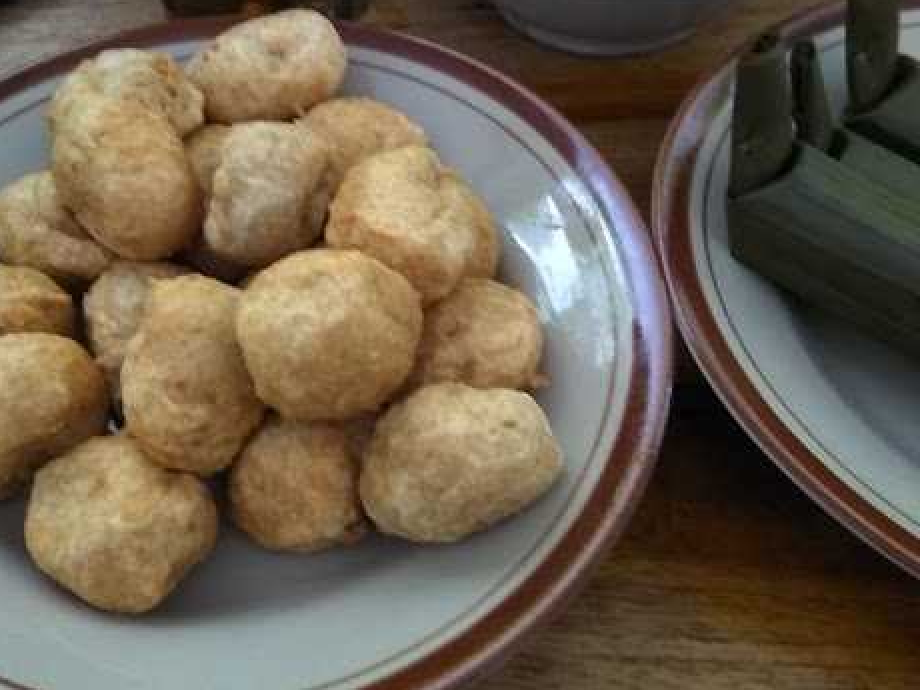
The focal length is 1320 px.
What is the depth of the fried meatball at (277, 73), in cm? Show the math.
Edge pixels: (188, 66), (346, 66)
Physical size ≈ 4.8 cm
Size in the image = 346 − 188 = 158 px
Distance from the camera = focal length × physical size / size in the image = 1320 × 4.8 / 158 = 40.1 cm
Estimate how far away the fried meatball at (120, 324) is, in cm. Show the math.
Edge pixels: (182, 266), (112, 393)
Physical size ≈ 4.0 cm
Size in the image = √((182 − 112)² + (393 − 266)²) = 145 px
Distance from the camera = focal length × physical size / size in the image = 1320 × 4.0 / 145 = 36.4 cm
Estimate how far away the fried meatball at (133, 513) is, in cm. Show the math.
Edge pixels: (34, 476), (192, 570)
Physical size ≈ 4.5 cm
Size in the image = √((192 − 34)² + (570 − 476)²) = 184 px
Distance from the camera = focal length × physical size / size in the image = 1320 × 4.5 / 184 = 32.3 cm
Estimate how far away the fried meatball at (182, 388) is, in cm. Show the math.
Edge pixels: (192, 274), (192, 474)
Physical size ≈ 5.1 cm
Size in the image = 474 − 274 = 200 px
Distance from the camera = focal length × physical size / size in the image = 1320 × 5.1 / 200 = 33.7 cm
